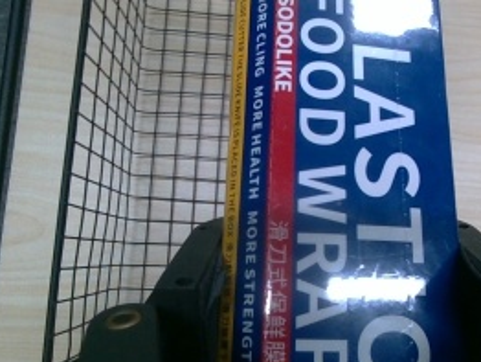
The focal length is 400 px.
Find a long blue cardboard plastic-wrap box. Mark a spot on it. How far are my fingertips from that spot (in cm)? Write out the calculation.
Where the fingertips would meet: at (326, 247), depth ≈ 11.4 cm
Long blue cardboard plastic-wrap box: at (342, 357), depth ≈ 8.0 cm
Forward = object depth − fingertip depth = 8.0 − 11.4 = -3.4 cm
Right of the fingertips ≈ 0.1 cm
Down from the fingertips ≈ 2.0 cm
Distance = √(forward² + right² + down²) = √((-3.4)² + 0.1² + 2.0²) = 3.9 cm
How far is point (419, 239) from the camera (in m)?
0.089
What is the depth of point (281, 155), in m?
0.089
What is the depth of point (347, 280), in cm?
8.4
